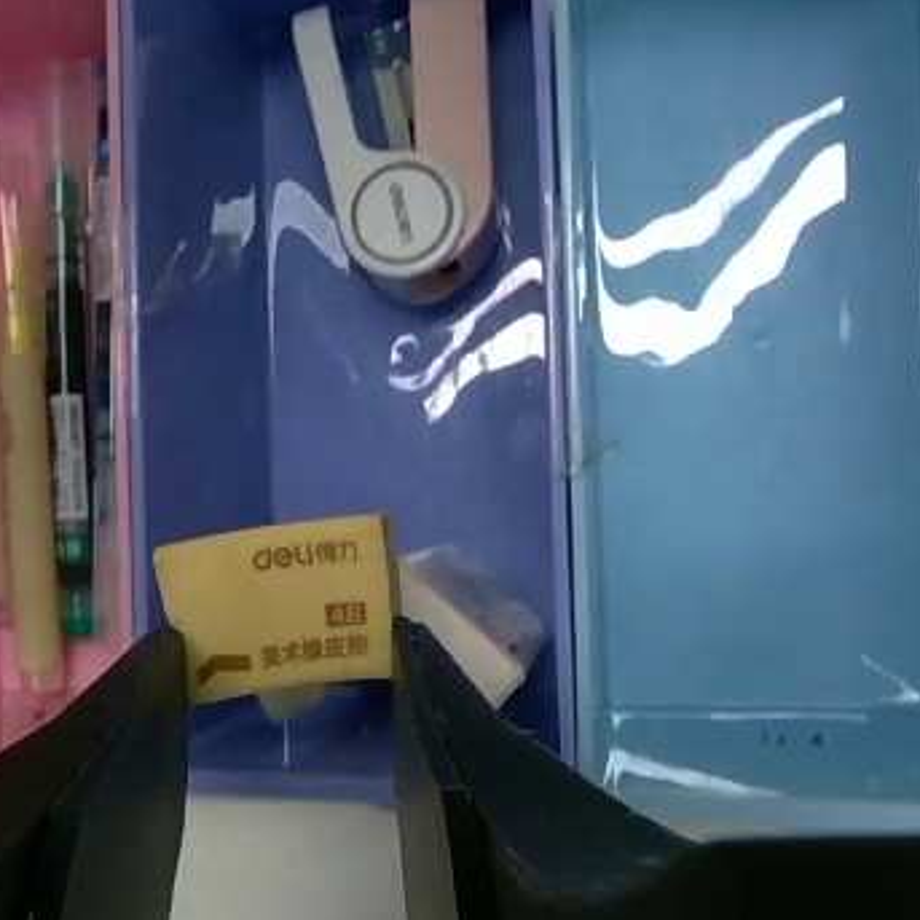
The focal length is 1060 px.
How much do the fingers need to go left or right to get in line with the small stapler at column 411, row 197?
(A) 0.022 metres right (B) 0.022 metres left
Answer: A
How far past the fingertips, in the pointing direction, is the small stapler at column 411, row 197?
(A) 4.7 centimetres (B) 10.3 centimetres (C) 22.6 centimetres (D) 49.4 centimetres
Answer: B
